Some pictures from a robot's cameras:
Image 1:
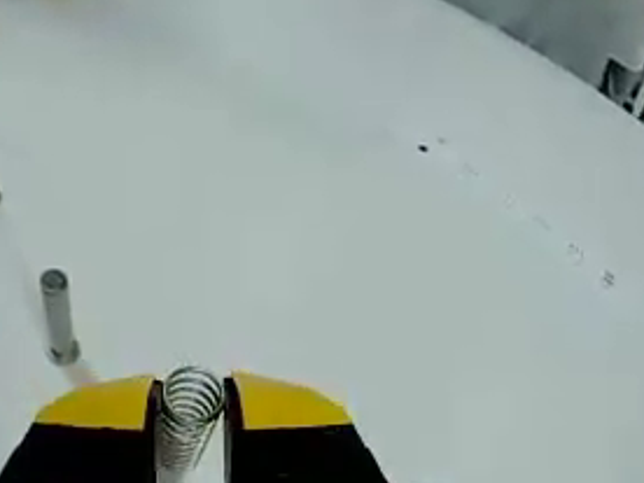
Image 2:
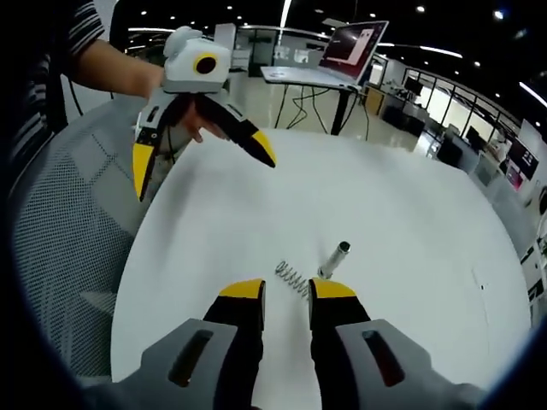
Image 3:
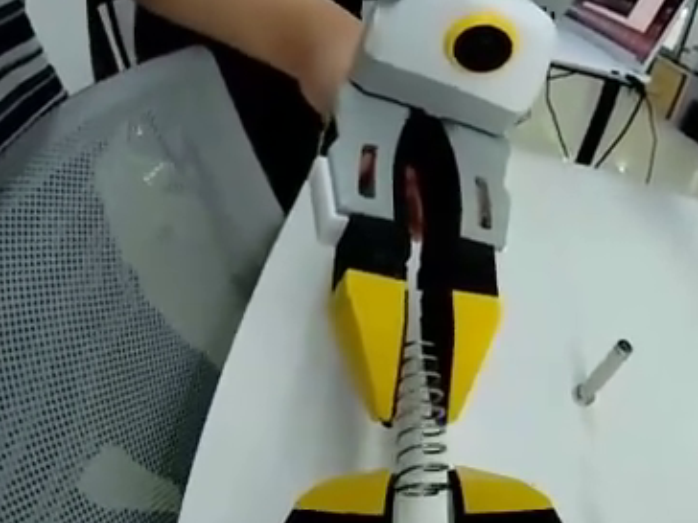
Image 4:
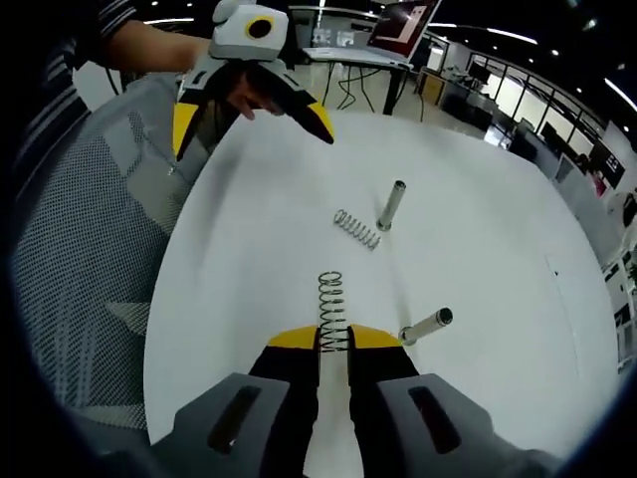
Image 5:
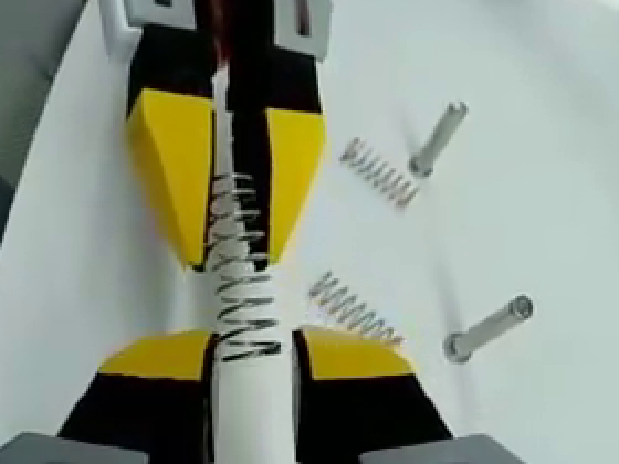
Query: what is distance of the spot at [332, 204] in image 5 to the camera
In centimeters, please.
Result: It's 26.7 centimetres away.
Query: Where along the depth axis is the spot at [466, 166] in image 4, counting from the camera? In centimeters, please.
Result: 37.0 centimetres or so.
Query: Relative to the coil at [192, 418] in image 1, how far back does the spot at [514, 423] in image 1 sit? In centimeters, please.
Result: About 15.3 centimetres further away.
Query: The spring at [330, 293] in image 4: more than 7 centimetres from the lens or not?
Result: Yes
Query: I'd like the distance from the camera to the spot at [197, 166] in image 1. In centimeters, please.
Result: I'd say 34.3 centimetres.
